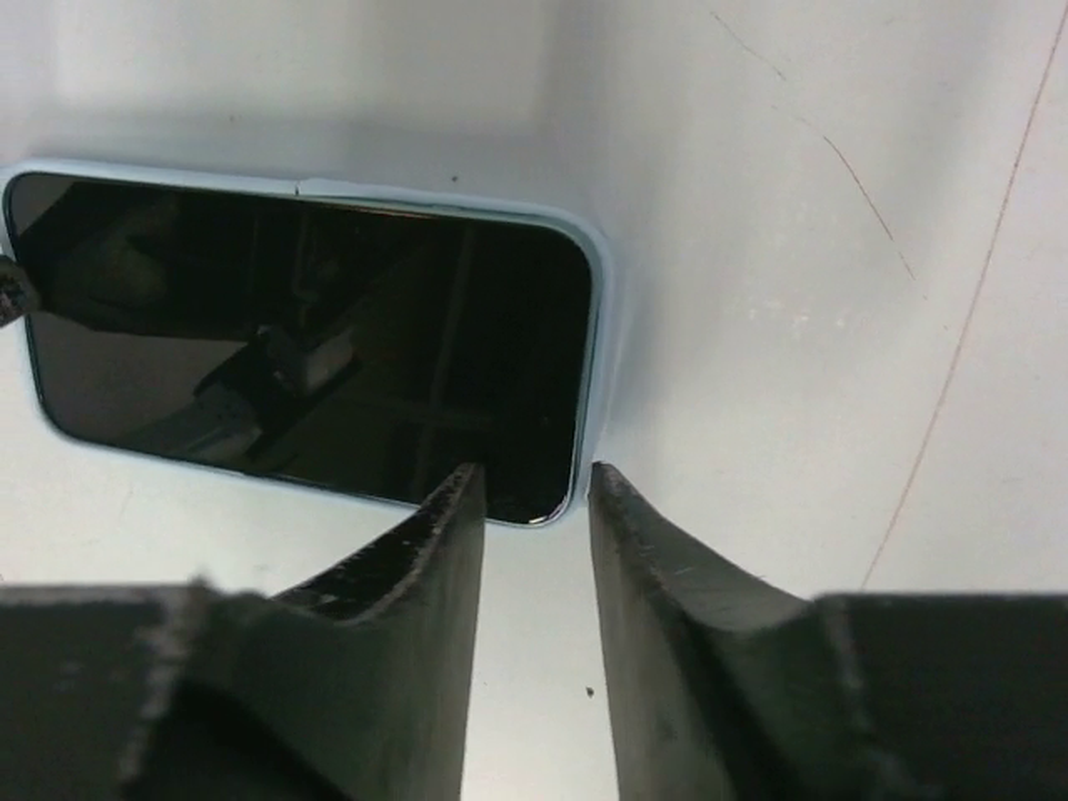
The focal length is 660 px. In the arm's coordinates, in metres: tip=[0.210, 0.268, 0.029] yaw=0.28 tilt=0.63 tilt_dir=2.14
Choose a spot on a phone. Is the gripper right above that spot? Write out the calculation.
Phone: at (327, 334)
Going straight down, the gripper lands at: (543, 466)
Gap right in the picture ≈ -0.053 m
Gap up in the picture ≈ 0.031 m
Picture right, in the arm's axes = (cos(yaw), sin(yaw)) = (cos(0.28), sin(0.28)) = (0.961, 0.276)
Picture up, in the arm's axes = (-sin(yaw), cos(yaw)) = (-0.276, 0.961)
Move = gap right × picture right + gap up × picture up = -0.053 × (0.961, 0.276) + 0.031 × (-0.276, 0.961) = (-0.059, 0.015) m
Goal = tip + move = (0.210, 0.268) + (-0.059, 0.015) = (0.151, 0.283) m
Length of the move = √((-0.059)² + 0.015²) = 0.061 m
Lined up (within 0.02 m)? 0.061 ≥ 0.02, so no
